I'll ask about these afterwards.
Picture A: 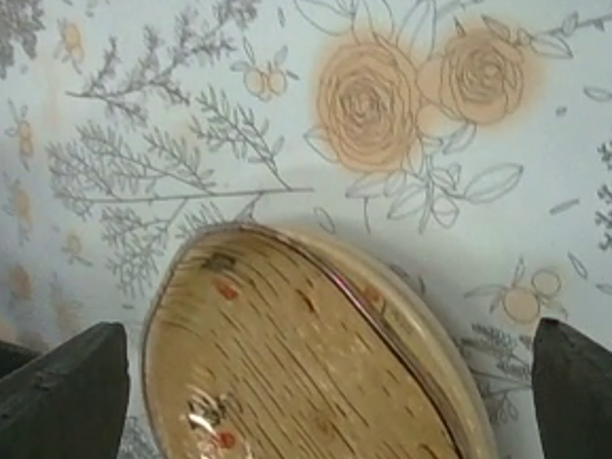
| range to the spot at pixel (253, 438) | 313 mm |
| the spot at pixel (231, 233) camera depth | 269 mm |
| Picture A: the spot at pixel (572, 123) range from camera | 219 mm |
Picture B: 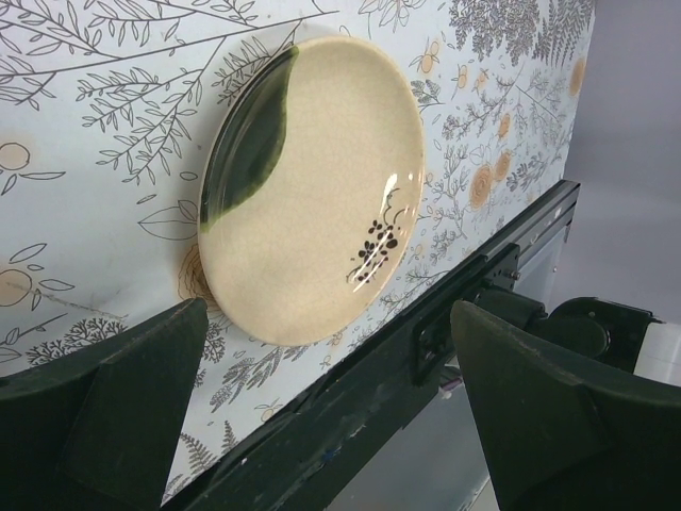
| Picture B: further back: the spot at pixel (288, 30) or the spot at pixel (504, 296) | the spot at pixel (504, 296) |
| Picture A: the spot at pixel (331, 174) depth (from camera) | 276 mm |
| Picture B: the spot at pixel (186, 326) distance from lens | 130 mm |
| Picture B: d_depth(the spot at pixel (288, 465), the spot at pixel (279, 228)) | 78 mm |
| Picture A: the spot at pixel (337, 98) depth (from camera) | 267 mm |
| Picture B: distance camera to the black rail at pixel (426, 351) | 376 mm |
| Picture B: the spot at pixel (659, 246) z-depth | 542 mm |
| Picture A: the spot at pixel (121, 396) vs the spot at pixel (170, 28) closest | the spot at pixel (121, 396) |
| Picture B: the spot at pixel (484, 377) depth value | 118 mm |
